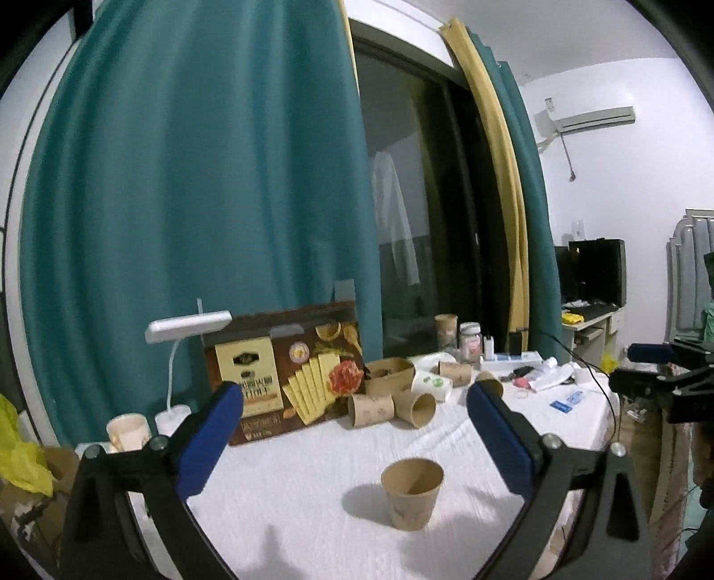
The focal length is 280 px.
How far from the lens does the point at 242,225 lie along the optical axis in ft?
1.844

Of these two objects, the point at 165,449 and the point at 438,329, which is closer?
the point at 165,449

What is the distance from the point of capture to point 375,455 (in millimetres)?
434

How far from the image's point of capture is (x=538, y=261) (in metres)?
1.025

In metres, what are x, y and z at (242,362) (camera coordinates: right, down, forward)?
(-0.210, 0.111, 0.480)

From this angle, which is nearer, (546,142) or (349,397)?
(349,397)

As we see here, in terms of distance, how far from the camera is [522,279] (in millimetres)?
1055

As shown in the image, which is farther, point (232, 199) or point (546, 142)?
point (546, 142)

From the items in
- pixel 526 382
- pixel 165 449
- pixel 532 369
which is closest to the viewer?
pixel 165 449

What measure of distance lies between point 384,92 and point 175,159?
130.8cm

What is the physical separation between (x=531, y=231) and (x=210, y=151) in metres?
1.248

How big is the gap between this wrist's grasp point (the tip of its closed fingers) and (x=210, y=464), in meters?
0.078

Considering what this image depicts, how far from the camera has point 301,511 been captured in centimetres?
30.1

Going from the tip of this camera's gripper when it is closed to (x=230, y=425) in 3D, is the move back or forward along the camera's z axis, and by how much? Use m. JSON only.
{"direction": "back", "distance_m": 0.037}

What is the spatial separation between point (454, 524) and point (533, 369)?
1.734 ft

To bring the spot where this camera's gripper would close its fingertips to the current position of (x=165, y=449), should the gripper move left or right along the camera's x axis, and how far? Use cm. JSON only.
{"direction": "left", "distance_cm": 5.8}

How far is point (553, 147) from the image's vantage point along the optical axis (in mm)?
1541

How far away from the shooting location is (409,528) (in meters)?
0.250

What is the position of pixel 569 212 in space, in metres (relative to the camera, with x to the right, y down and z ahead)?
(1.690, -0.719, 1.570)

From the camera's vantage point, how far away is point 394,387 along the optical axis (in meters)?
0.666

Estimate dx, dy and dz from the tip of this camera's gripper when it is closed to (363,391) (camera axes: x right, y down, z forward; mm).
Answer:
(24, 168, 488)

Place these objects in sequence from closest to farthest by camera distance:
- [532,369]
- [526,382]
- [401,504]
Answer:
[401,504] → [526,382] → [532,369]

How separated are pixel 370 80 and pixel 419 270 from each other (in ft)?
3.641

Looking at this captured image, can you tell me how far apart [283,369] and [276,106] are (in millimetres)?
654

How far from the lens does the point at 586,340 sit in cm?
102.7

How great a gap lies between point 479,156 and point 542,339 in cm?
95.9

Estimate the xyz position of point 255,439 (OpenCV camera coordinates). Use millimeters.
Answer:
(-202, 279, 490)
